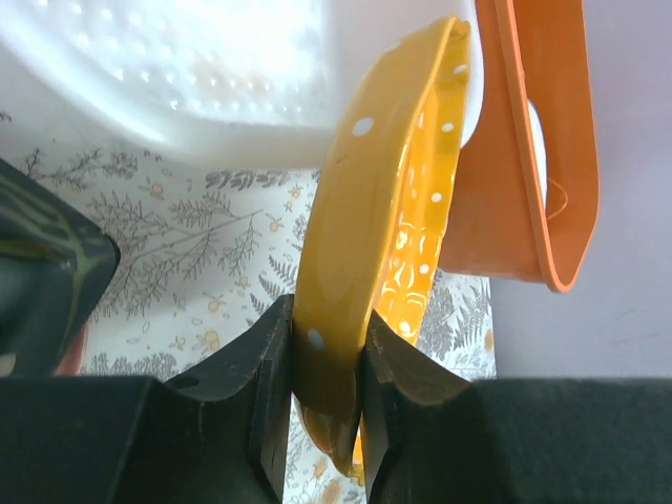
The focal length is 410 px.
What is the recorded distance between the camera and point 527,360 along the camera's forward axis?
75.7cm

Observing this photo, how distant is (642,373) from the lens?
2.121 feet

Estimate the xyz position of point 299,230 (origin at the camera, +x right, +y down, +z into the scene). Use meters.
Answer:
(-0.026, -0.024, 0.386)

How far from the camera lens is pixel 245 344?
0.316ft

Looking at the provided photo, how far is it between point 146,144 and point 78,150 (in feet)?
0.495

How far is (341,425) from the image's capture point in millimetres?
114

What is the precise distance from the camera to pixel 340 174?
0.111m

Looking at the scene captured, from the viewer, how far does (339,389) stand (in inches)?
4.35

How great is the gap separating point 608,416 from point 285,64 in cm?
38.7

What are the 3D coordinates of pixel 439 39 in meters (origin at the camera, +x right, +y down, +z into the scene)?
(0.033, -0.064, 0.121)

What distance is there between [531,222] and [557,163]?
0.277 meters

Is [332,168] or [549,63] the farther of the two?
[549,63]

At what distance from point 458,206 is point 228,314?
27.0 centimetres

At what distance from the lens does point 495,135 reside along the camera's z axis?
378 millimetres

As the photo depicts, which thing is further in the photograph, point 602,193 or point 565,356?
point 565,356

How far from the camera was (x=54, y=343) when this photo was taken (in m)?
0.214

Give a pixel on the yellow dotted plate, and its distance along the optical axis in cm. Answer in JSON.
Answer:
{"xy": [383, 226], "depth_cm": 10.3}

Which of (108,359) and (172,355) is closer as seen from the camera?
(108,359)
